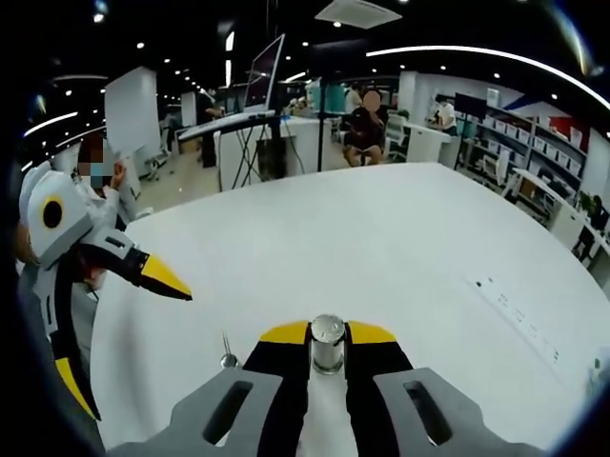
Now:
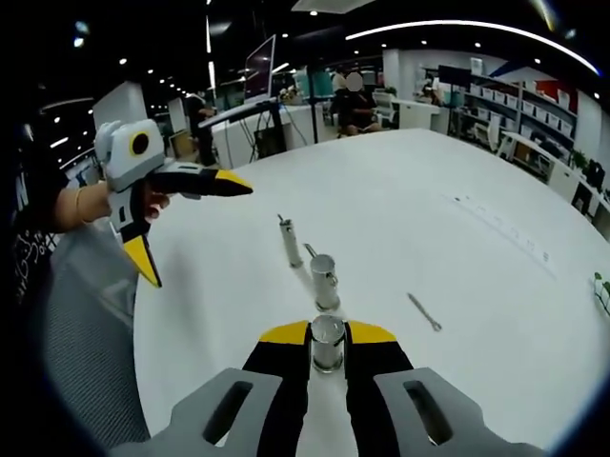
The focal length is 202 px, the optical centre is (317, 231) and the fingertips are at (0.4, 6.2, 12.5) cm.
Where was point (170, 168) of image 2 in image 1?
[97, 237]
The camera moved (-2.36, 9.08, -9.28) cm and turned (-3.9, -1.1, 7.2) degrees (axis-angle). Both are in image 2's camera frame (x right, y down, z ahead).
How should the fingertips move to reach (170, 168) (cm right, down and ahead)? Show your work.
In image 1: (97, 237)
Lens distortion: too large to triangulate
Estimated depth ~ 18.9 cm
Right of the camera ~ -18.2 cm
Down from the camera ~ -7.9 cm
From the fingertips = (right, down, depth) - fingertips = (-18.2, -7.9, 18.9) - (0.4, 6.2, 12.5) = (-18.6, -14.1, 6.4) cm
If I closed now, would that point be between the fingertips? no
